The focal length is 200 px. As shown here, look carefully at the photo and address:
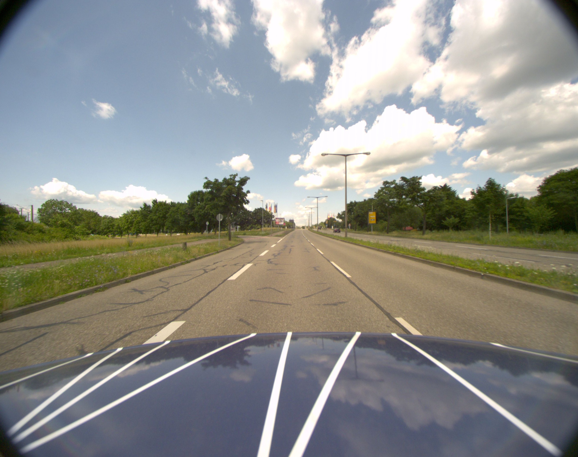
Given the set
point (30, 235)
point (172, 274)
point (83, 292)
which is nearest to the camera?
point (83, 292)

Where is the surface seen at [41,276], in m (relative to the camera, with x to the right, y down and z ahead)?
(-6.78, 1.25, 5.55)

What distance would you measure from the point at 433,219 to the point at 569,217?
32.7 metres

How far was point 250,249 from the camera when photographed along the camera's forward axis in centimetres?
1787

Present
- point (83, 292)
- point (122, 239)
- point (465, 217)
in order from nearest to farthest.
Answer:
point (83, 292)
point (122, 239)
point (465, 217)

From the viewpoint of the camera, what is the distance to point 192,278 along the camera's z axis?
7391 mm

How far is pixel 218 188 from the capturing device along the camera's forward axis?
2252 centimetres

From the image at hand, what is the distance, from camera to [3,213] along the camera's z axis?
3166 cm

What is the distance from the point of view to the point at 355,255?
39.3ft

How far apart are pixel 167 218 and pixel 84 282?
251 feet

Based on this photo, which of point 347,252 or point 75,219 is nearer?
point 347,252

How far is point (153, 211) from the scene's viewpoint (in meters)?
74.6

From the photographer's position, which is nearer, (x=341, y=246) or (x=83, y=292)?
(x=83, y=292)

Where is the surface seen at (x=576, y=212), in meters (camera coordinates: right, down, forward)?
(44.47, -2.80, 31.54)

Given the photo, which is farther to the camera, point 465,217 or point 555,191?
point 465,217

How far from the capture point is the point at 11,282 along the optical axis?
5.07 metres

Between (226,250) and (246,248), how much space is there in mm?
2026

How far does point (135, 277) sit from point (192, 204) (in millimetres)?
47498

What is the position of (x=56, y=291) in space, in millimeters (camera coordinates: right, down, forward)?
(-6031, 1558, 5237)

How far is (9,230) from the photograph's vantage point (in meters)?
39.0

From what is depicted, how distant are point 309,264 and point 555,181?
42095mm

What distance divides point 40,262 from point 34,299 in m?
8.02

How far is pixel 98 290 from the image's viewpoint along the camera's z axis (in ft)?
18.9
